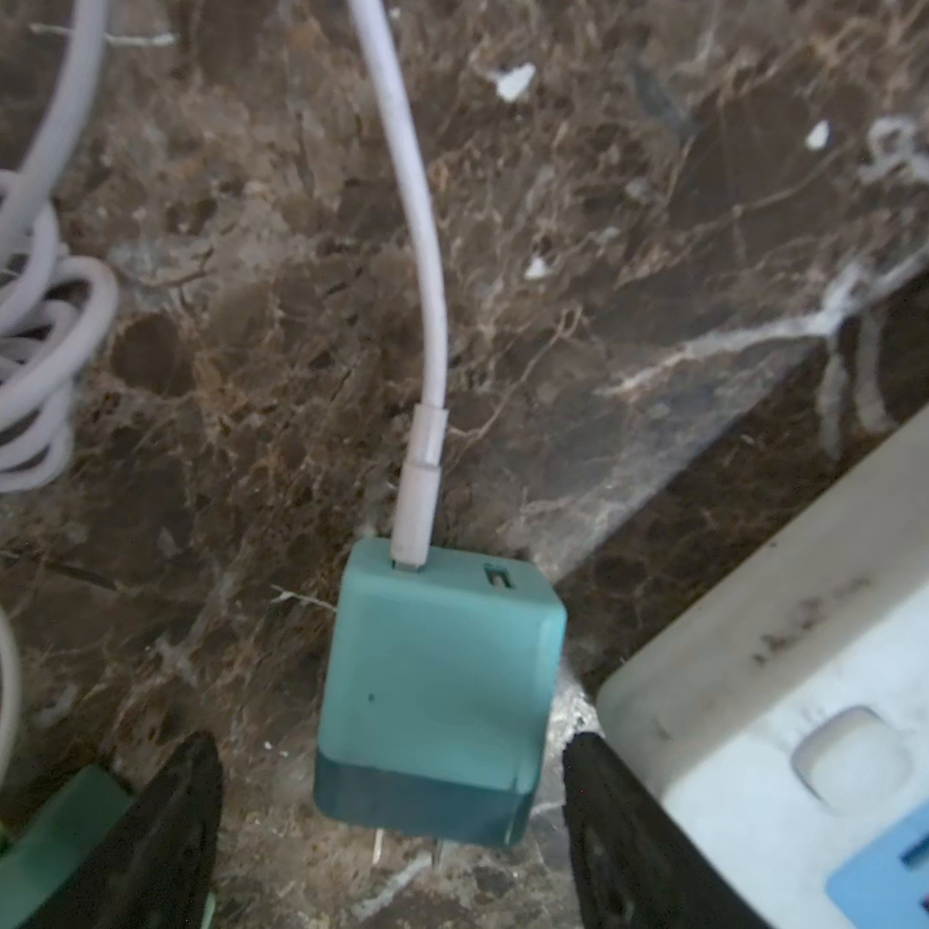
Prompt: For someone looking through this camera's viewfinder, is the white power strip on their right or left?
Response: right

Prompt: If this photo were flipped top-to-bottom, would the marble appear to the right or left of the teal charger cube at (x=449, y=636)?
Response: right

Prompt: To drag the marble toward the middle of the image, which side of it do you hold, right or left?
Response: left

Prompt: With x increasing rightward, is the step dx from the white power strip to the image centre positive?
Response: no

